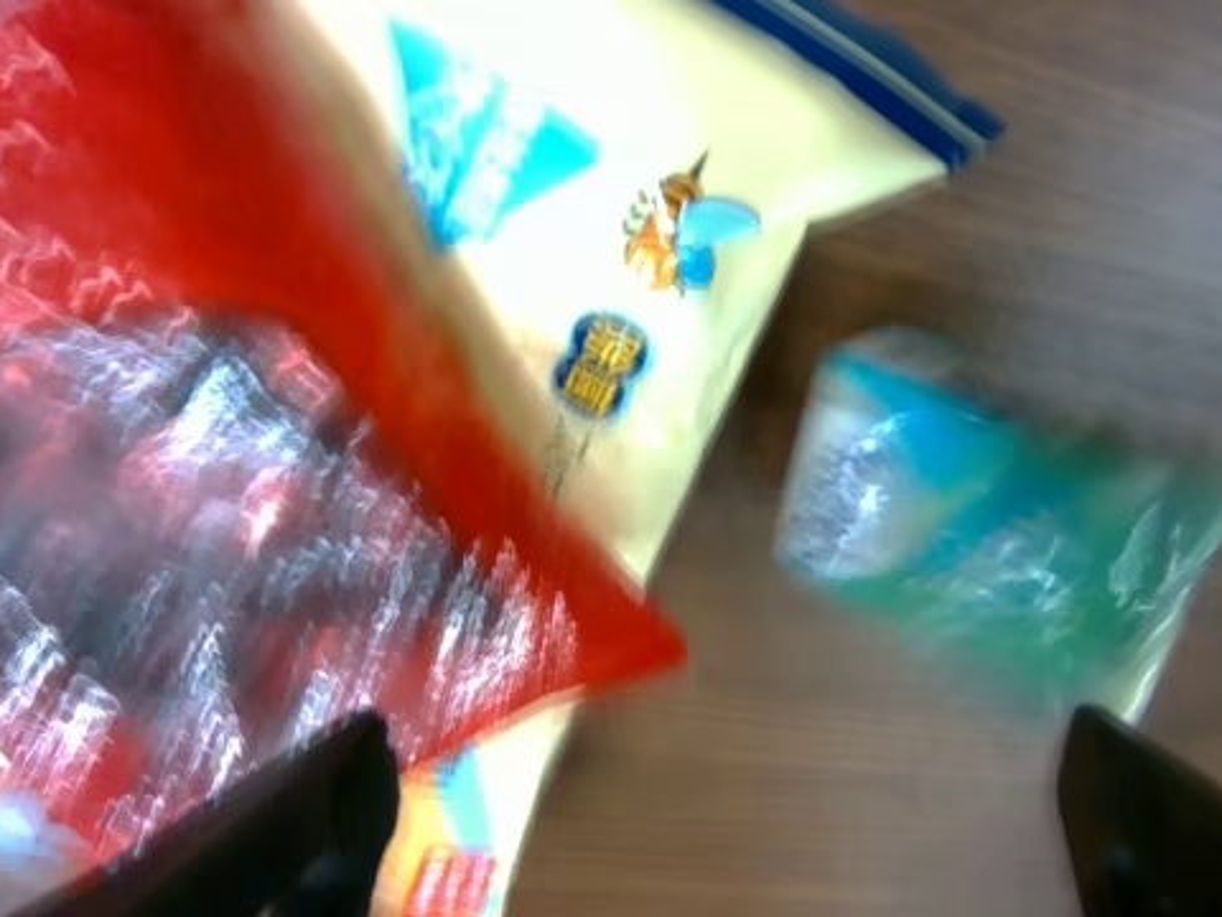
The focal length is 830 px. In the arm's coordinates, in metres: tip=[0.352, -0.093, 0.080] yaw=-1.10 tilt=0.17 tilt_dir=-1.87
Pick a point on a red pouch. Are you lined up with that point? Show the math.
Red pouch: at (131, 187)
Where the gripper would land: (684, 474)
Error right in the image ≈ -0.060 m
Error up in the image ≈ 0.056 m
Image right, in the arm's axes = (cos(yaw), sin(yaw)) = (cos(-1.10), sin(-1.10)) = (0.454, -0.891)
Image up, in the arm's axes = (-sin(yaw), cos(yaw)) = (0.891, 0.454)
Move = error right × image right + error up × image up = -0.060 × (0.454, -0.891) + 0.056 × (0.891, 0.454) = (0.023, 0.079) m
Goal = tip + move = (0.352, -0.093) + (0.023, 0.079) = (0.375, -0.014) m
Length of the move = √(0.023² + 0.079²) = 0.082 m
Lined up (within 0.02 m)? 0.082 ≥ 0.02, so no
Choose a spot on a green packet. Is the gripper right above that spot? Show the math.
Green packet: at (996, 526)
Where the gripper would land: (684, 474)
Error right in the image ≈ 0.075 m
Error up in the image ≈ -0.038 m
Image right, in the arm's axes = (cos(yaw), sin(yaw)) = (cos(-1.10), sin(-1.10)) = (0.454, -0.891)
Image up, in the arm's axes = (-sin(yaw), cos(yaw)) = (0.891, 0.454)
Move = error right × image right + error up × image up = 0.075 × (0.454, -0.891) + (-0.038) × (0.891, 0.454) = (0.000, -0.084) m
Goal = tip + move = (0.352, -0.093) + (0.000, -0.084) = (0.352, -0.177) m
Length of the move = √(0.000² + (-0.084)²) = 0.084 m
Lined up (within 0.02 m)? 0.084 ≥ 0.02, so no
